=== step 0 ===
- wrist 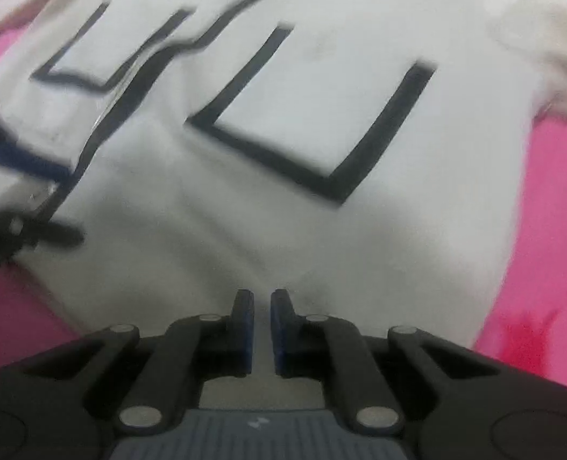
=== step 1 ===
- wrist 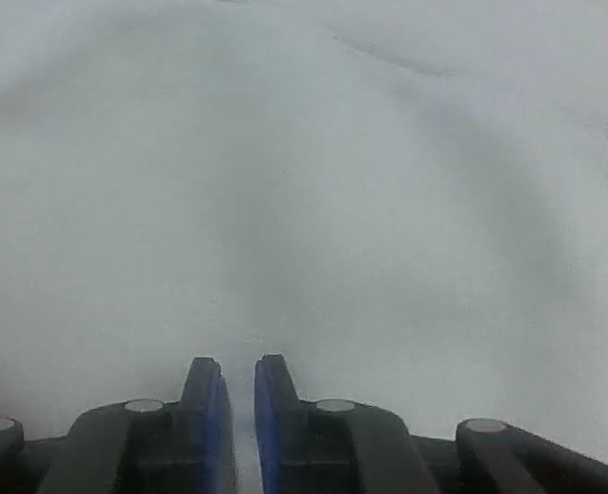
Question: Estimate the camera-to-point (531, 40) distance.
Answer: 20.3 centimetres

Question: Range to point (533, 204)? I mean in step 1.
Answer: 17.6 centimetres

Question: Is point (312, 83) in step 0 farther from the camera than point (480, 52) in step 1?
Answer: yes

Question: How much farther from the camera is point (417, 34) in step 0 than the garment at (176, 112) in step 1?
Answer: 6.6 centimetres

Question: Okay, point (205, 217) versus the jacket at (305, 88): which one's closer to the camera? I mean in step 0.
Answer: point (205, 217)

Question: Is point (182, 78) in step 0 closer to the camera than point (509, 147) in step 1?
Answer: no

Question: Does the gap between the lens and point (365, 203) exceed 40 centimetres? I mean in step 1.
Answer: no

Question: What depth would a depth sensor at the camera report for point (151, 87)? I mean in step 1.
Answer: 18.5 centimetres

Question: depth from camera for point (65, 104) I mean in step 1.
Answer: 18.2 centimetres

